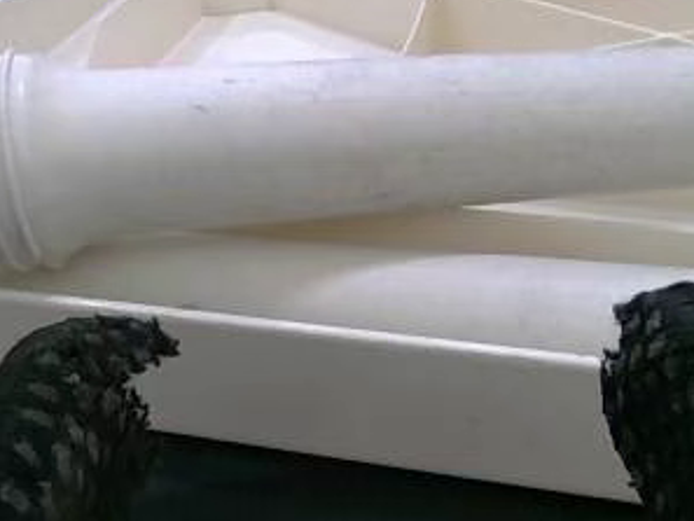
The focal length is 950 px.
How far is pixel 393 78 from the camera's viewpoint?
0.602 feet

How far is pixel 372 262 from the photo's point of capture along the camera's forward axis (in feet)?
0.620

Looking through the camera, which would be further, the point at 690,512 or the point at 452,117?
the point at 452,117

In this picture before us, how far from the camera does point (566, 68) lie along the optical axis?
18.8 cm

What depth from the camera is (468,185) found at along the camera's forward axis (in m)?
0.188

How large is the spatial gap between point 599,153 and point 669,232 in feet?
0.097

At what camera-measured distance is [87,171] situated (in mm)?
173

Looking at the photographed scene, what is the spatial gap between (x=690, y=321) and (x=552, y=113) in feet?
0.333

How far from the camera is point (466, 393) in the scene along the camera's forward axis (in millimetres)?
167

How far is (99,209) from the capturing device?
179 mm

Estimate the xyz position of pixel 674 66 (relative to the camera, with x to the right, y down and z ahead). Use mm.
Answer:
(65, -39, 191)

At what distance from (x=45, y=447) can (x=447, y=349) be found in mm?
101

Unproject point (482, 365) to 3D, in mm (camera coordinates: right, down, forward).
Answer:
(23, 18, 163)

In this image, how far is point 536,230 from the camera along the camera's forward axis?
20.5cm

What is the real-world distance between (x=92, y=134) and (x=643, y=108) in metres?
0.106

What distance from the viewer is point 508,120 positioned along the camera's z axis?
18.3 centimetres

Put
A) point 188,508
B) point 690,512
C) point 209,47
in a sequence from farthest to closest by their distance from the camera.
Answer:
point 209,47 > point 188,508 > point 690,512

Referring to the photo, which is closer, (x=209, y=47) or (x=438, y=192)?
(x=438, y=192)

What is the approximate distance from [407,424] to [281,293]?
36 millimetres

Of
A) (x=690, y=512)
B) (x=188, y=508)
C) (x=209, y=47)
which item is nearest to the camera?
(x=690, y=512)

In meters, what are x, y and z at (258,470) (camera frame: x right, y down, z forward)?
(-0.018, 0.042, 0.184)

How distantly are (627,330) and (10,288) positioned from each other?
0.132 metres
